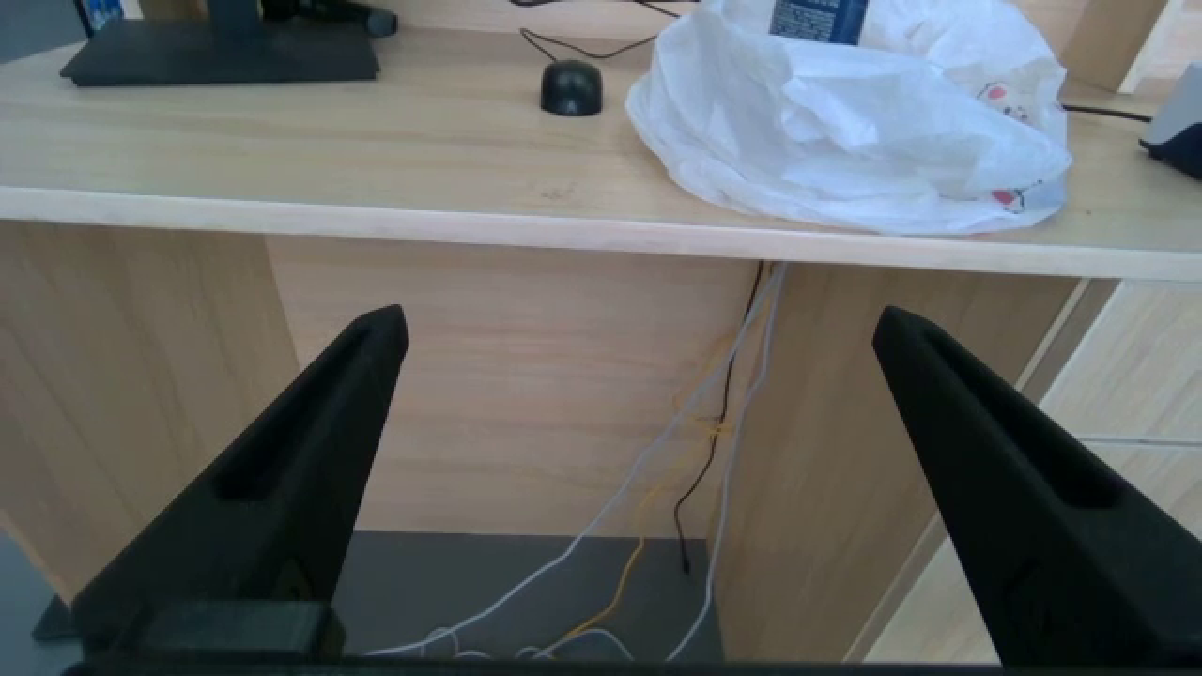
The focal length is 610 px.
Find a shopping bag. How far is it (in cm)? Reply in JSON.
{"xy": [855, 122], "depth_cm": 26.4}
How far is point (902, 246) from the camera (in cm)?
34.2
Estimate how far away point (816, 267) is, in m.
0.729
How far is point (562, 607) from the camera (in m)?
1.107
